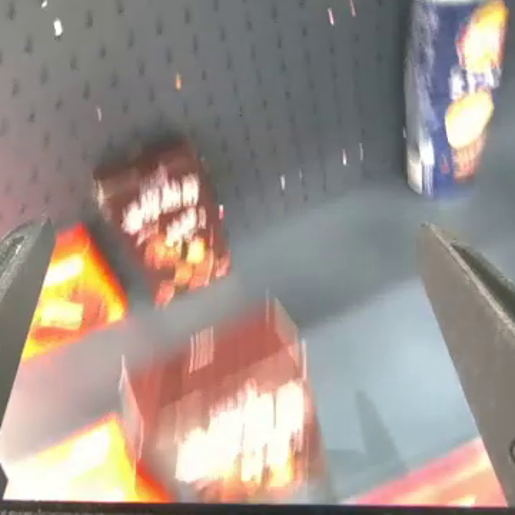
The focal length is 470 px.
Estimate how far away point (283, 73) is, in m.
0.432
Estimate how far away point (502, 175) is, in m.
0.501
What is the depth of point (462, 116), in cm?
42.6
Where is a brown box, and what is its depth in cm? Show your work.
Location: (153, 192)
Endpoints: (128, 238), (213, 199)
Size in the image = √((213 - 128)² + (238 - 199)²) = 94 px
True size ≈ 8.5 cm
Depth = focal length × true size / size in the image = 470 × 8.5 / 94 = 42.5 cm
